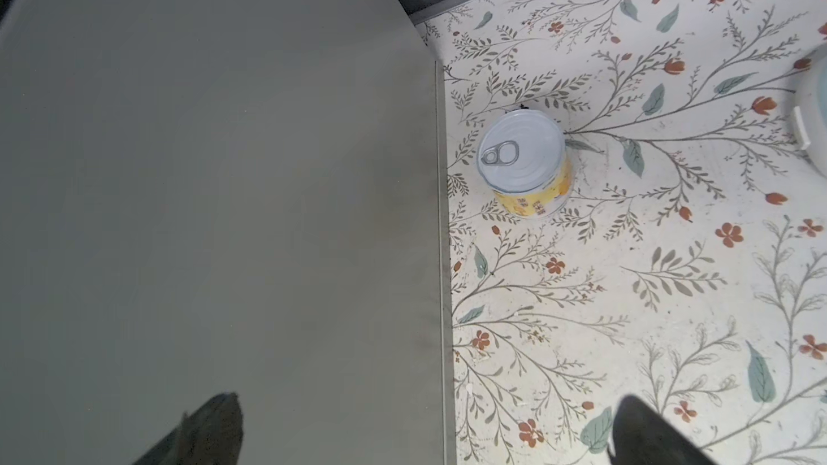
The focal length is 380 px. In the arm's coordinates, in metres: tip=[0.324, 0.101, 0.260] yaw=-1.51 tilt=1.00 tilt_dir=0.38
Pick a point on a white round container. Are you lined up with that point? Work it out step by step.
White round container: at (523, 162)
Where the gripper would land, going straight down: (565, 404)
Error right in the image: about 0.002 m
Error up in the image: about 0.169 m
Image right, in the arm's axes = (cos(yaw), sin(yaw)) = (cos(-1.51), sin(-1.51)) = (0.061, -0.998)
Image up, in the arm's axes = (-sin(yaw), cos(yaw)) = (0.998, 0.061)
Move = error right * image right + error up * image up = 0.002 * (0.061, -0.998) + 0.169 * (0.998, 0.061) = (0.169, 0.008) m
Target = tip + move = (0.324, 0.101) + (0.169, 0.008) = (0.493, 0.109) m
Distance to move = sqrt(0.169^2 + 0.008^2) = 0.169 m
Lined up (within 0.02 m)? 0.169 >= 0.02, so no
